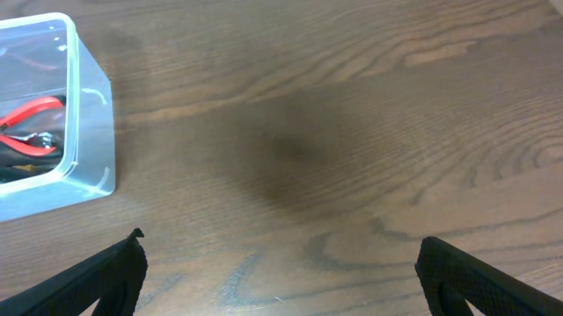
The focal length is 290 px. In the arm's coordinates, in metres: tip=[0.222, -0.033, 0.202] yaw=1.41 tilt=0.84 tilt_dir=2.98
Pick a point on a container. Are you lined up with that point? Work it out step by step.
Container: at (51, 68)
Where the gripper would land if it went straight down: (278, 275)
Offset right in the image ~ -0.269 m
Offset up in the image ~ 0.220 m
Image right, in the arm's axes = (cos(yaw), sin(yaw)) = (cos(1.41), sin(1.41)) = (0.160, 0.987)
Image up, in the arm's axes = (-sin(yaw), cos(yaw)) = (-0.987, 0.160)
Move = offset right * image right + offset up * image up = -0.269 * (0.160, 0.987) + 0.220 * (-0.987, 0.160) = (-0.260, -0.230) m
Target = tip + move = (0.222, -0.033) + (-0.260, -0.230) = (-0.038, -0.263) m
Distance to move = sqrt((-0.260)**2 + (-0.230)**2) = 0.347 m
Lined up (within 0.02 m)? 0.347 >= 0.02, so no
